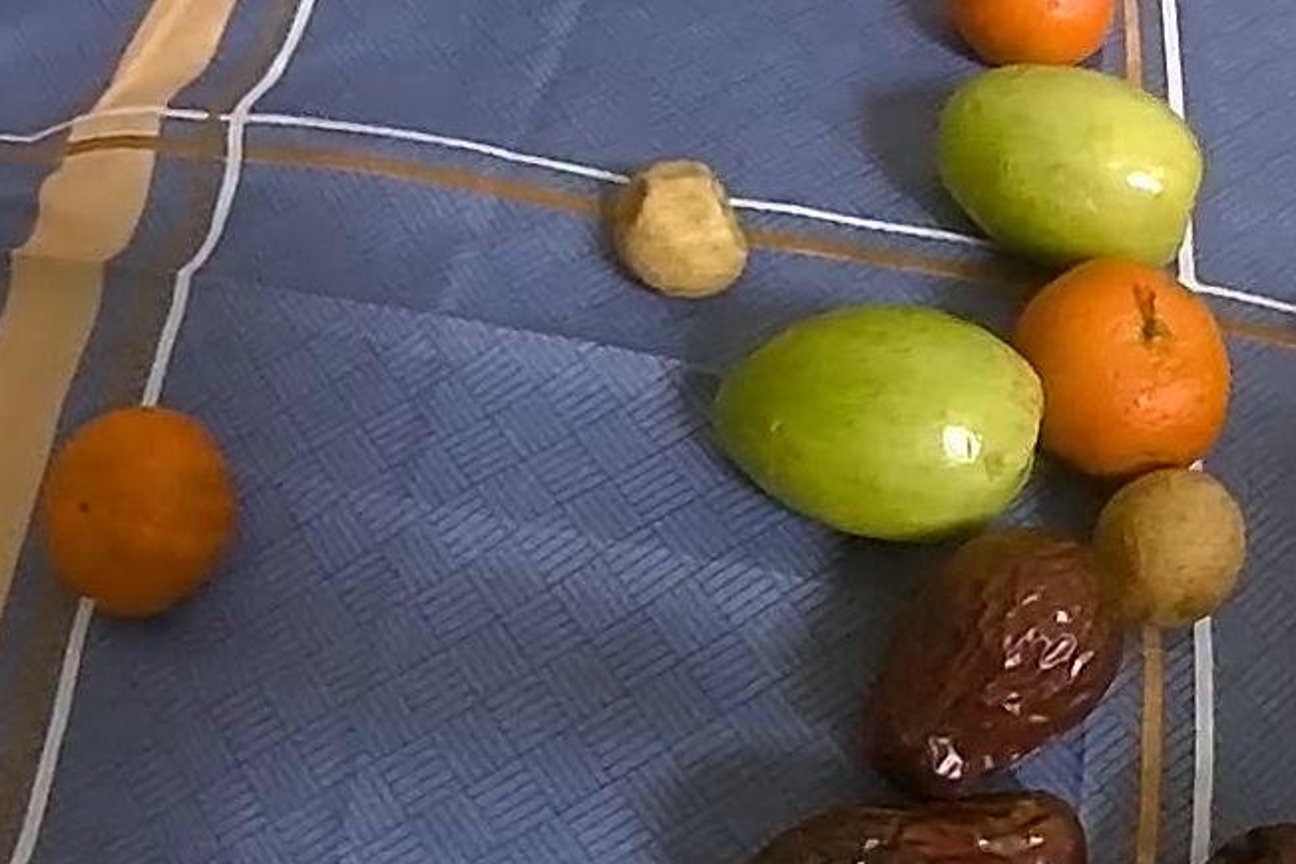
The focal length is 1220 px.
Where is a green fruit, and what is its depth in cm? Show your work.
Location: (886, 415)
Endpoints: (719, 391), (1033, 448)
Size in the image = sqrt((1033 - 719)^2 + (448 - 391)^2) = 319 px
Real size: about 5.2 cm
Depth = focal length * real size / size in the image = 1220 * 5.2 / 319 = 19.9 cm
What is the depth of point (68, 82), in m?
0.26
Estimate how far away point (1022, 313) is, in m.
0.20
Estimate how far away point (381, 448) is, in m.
0.22
